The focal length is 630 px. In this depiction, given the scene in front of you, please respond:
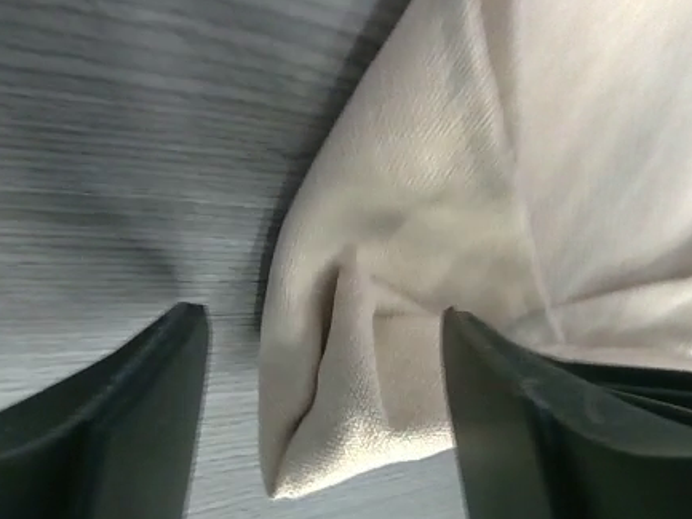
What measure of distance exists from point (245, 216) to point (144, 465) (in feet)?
0.23

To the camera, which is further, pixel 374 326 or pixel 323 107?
pixel 374 326

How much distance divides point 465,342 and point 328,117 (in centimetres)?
6.4

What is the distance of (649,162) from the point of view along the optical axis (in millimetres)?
222

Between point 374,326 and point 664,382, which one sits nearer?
point 374,326

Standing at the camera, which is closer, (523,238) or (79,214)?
(79,214)

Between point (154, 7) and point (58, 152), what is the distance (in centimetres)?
3.4

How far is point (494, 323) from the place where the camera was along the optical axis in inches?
8.59

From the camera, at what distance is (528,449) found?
0.278 feet

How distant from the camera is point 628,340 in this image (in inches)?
10.31

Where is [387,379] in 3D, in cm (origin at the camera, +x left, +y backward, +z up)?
(-1.1, -17.1, -3.2)

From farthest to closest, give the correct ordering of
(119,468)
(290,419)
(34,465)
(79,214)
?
(290,419) > (79,214) > (119,468) > (34,465)

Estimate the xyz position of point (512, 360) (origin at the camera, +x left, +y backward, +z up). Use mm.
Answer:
(-28, -106, -17)

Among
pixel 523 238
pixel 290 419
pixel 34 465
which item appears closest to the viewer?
pixel 34 465

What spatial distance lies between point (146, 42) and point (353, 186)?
5.9 centimetres

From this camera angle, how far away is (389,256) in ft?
0.58

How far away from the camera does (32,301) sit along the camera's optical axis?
0.14m

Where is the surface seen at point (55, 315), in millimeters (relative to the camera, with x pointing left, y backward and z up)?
(67, -143, -13)

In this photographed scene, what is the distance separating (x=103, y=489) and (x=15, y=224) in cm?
7.0

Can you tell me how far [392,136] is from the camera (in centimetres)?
14.9

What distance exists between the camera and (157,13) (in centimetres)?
11.9

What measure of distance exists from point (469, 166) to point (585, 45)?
0.05 metres

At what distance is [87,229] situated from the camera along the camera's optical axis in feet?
0.44
